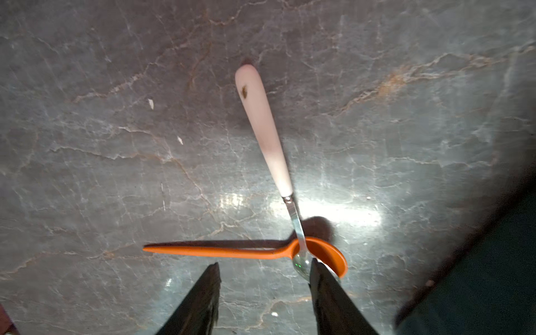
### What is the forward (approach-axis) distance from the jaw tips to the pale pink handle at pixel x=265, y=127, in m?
0.05 m from the fingertips.

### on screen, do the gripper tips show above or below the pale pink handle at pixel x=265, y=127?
In the shot, the gripper tips are below the pale pink handle at pixel x=265, y=127.

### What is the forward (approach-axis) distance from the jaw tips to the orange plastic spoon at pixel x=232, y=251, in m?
0.05 m from the fingertips.

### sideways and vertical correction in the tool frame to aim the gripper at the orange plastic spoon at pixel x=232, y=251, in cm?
Move the gripper 3 cm left and 5 cm down.

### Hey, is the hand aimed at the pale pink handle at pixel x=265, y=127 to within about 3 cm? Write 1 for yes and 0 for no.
0

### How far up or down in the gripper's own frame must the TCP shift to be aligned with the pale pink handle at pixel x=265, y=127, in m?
The gripper's vertical error to the pale pink handle at pixel x=265, y=127, expressed in its own frame, is 0.05 m up.

